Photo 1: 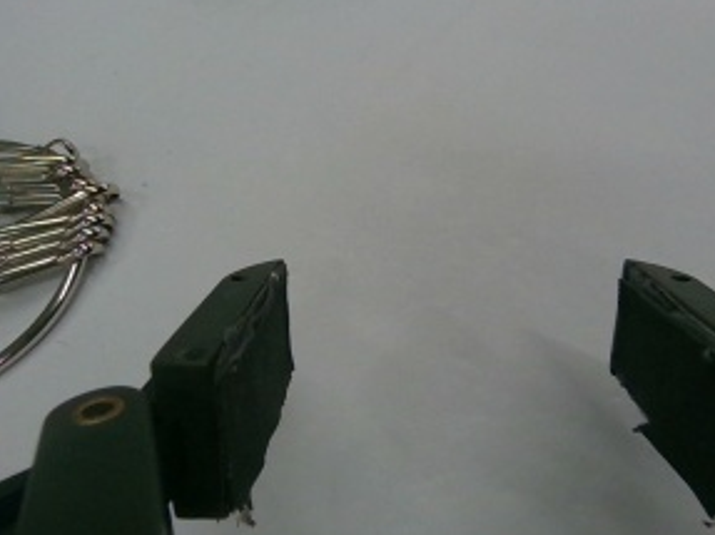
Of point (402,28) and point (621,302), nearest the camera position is point (621,302).
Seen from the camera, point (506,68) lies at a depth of 17.0 cm.
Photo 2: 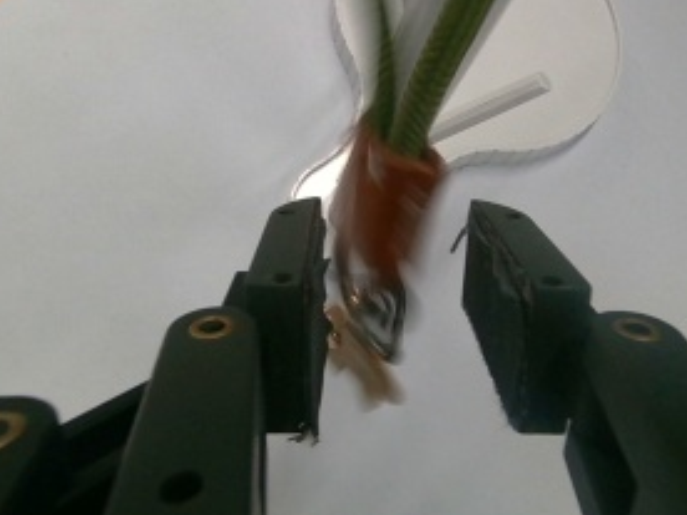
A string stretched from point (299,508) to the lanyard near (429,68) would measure 19.8 cm.
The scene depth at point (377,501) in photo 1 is 11.2 cm.
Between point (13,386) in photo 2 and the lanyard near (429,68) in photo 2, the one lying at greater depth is point (13,386) in photo 2.
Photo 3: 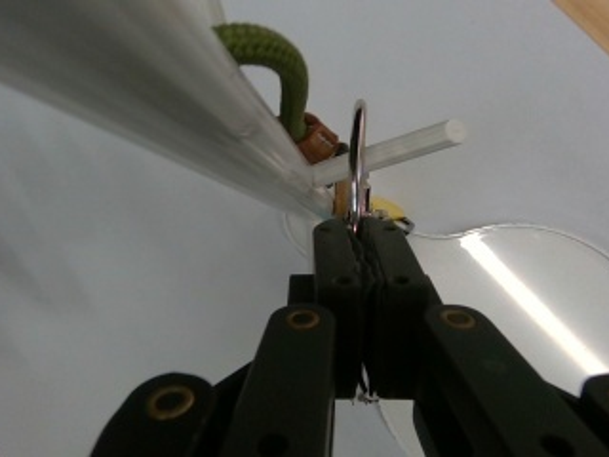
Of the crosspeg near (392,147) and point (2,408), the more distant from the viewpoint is point (2,408).
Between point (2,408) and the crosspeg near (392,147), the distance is 35.5 cm.
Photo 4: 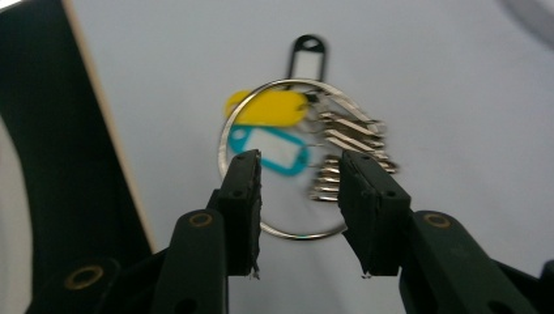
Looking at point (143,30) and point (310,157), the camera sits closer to point (310,157).
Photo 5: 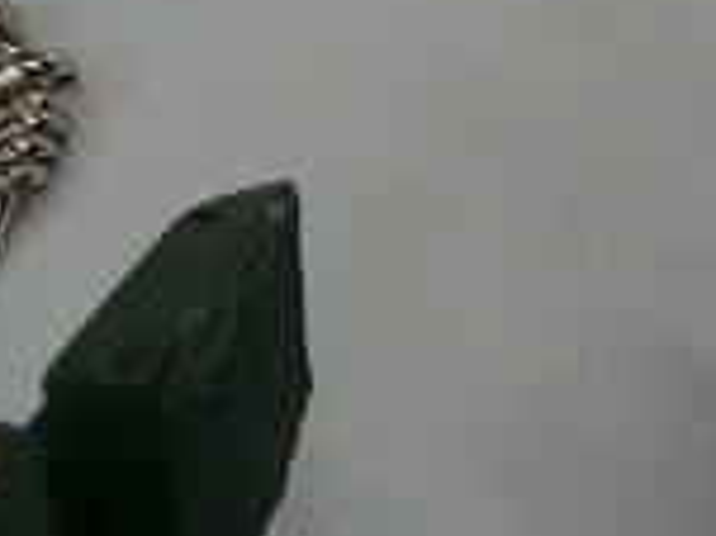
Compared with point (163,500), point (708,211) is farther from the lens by 7.5 cm.
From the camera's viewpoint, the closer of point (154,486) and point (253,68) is point (154,486).
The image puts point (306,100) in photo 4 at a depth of 15.9 cm.
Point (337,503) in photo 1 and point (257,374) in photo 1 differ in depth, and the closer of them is point (257,374) in photo 1.
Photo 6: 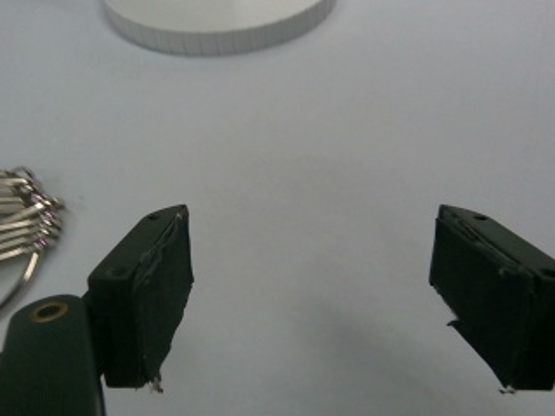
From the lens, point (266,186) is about 17.4 cm away.
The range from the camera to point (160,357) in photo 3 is 29.2 cm.
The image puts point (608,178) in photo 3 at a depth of 24.6 cm.
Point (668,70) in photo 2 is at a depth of 31.8 cm.
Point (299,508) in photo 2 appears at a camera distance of 23.0 cm.
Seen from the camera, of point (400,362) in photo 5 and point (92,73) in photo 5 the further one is point (92,73) in photo 5.
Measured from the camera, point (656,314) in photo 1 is 7.9 cm away.
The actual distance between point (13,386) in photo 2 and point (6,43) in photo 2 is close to 16.2 cm.
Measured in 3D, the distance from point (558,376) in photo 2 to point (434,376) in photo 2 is 17.8 cm.
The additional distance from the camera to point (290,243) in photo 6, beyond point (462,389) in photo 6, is 3.2 cm.
